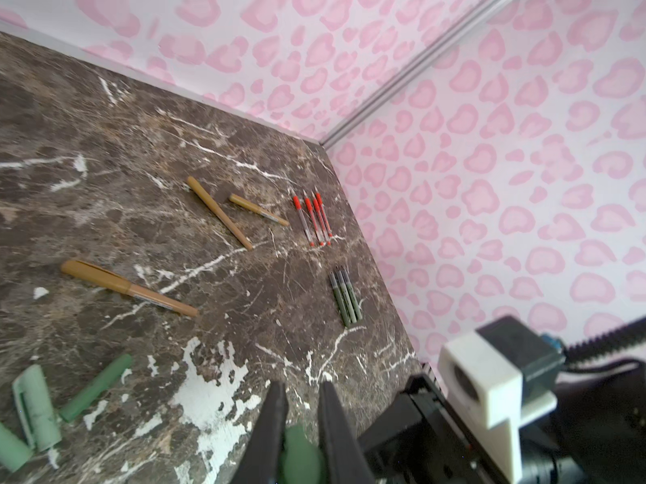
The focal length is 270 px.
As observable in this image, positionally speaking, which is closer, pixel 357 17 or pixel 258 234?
pixel 258 234

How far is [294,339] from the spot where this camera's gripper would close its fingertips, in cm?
36.4

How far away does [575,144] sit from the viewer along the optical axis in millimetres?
652

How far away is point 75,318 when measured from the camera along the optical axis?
0.759 ft

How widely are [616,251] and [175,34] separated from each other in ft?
3.106

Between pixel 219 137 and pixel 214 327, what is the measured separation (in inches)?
12.96

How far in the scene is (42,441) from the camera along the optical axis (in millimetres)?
183

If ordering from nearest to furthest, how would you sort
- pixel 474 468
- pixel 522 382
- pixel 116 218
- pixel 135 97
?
1. pixel 522 382
2. pixel 474 468
3. pixel 116 218
4. pixel 135 97

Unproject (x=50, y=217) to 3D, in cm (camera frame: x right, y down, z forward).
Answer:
(-26.9, -2.3, 24.4)

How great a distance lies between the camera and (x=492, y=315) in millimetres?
768

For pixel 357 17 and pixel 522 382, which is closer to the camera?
pixel 522 382

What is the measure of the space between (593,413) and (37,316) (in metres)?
0.416

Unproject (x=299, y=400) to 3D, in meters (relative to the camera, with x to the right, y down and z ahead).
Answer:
(-0.038, 0.221, 0.402)

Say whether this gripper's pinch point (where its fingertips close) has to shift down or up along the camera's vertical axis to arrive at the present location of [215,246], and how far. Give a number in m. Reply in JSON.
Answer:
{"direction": "up", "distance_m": 0.045}

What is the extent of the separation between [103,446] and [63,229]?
193 millimetres

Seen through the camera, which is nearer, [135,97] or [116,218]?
[116,218]

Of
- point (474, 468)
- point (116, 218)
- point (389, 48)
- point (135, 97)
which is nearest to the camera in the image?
point (474, 468)

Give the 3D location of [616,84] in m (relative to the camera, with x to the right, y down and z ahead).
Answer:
(0.595, -0.300, 0.611)

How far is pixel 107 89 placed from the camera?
34.8cm

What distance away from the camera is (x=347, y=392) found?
1.624 ft

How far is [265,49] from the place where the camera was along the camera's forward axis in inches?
20.03

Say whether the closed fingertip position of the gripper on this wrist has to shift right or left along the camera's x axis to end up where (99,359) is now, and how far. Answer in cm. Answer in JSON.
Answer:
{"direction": "left", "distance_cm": 19.9}

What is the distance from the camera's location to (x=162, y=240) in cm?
32.8

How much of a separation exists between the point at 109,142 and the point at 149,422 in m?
0.309

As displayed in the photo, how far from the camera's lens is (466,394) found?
149mm

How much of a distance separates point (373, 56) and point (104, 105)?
588mm

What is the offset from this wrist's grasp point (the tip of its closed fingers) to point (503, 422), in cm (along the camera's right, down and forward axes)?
(10.2, 3.7, 5.6)
